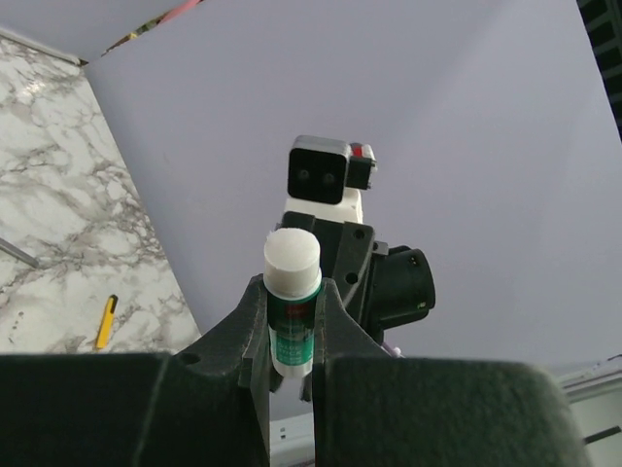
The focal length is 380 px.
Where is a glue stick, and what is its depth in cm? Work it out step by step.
Pixel: (293, 274)
Endpoints: (267, 303), (315, 303)
Apparent span = 315 - 267 = 48 px
Actual span ≈ 1.4 cm
Depth = focal length · actual span / apparent span = 380 · 1.4 / 48 = 11.1 cm
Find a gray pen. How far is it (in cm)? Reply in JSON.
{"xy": [10, 248], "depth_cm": 49.4}
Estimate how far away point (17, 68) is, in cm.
62.7
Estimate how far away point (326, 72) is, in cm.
77.7
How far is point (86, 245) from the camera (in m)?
0.63
